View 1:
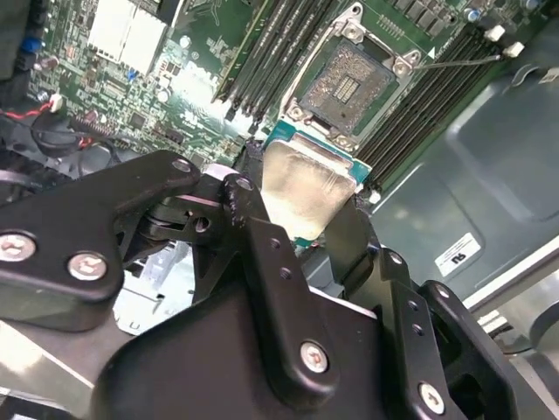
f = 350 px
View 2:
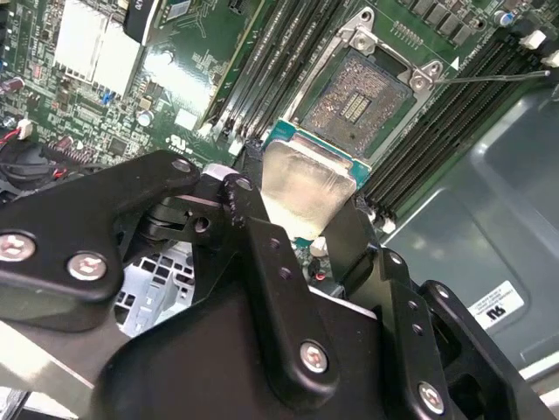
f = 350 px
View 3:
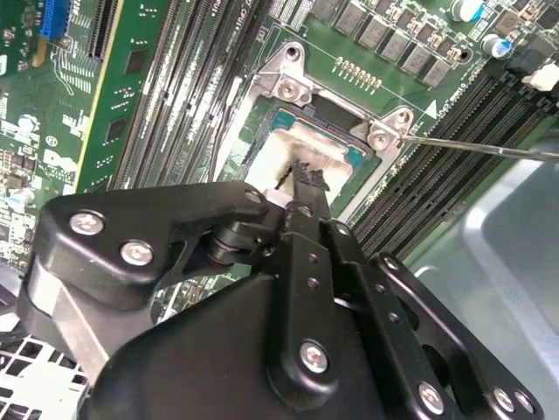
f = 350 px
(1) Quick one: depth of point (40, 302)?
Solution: 7.1 cm
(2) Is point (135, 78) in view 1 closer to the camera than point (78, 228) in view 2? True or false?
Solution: false
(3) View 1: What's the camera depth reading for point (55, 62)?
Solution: 26.2 cm
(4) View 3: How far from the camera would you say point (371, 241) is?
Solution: 19.3 cm
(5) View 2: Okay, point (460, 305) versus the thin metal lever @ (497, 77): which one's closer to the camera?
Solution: point (460, 305)
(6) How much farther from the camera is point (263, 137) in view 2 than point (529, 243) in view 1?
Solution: 6.6 cm
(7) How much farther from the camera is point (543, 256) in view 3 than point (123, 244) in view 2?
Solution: 5.4 cm
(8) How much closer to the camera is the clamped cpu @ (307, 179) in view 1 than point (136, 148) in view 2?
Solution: 11.1 cm
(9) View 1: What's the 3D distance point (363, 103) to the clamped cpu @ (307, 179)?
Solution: 15.8 cm
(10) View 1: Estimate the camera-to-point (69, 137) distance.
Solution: 29.0 cm
